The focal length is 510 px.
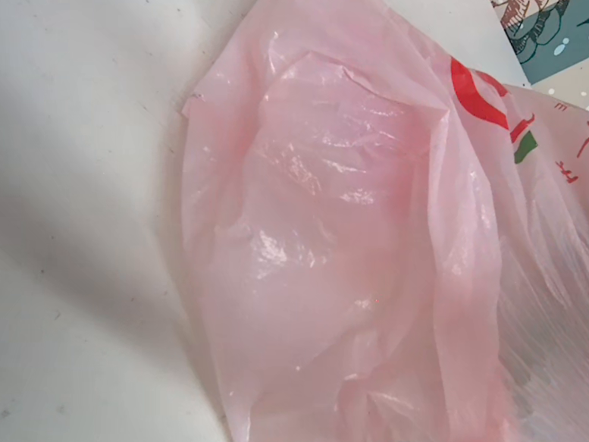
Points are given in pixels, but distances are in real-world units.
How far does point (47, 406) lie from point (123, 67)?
0.110 m

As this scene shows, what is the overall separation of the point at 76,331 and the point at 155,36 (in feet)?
0.356

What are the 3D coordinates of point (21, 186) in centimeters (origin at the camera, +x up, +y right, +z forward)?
(1.1, -8.0, 17.2)

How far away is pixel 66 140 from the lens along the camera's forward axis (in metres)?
0.183

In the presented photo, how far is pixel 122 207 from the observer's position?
0.633 feet

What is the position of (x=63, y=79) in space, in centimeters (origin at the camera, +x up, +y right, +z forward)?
(4.6, -7.6, 18.6)

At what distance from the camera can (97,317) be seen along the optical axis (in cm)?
18.2

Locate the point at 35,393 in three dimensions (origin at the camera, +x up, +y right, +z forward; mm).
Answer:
(-45, -72, 166)

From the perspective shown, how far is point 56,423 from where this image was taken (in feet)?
0.554

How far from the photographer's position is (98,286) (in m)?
0.183

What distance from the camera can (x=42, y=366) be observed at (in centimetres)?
16.8

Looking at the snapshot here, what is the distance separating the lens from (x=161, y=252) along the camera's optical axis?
20.1 cm

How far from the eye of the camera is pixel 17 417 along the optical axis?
16.2 centimetres

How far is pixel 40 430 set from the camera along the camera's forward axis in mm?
165
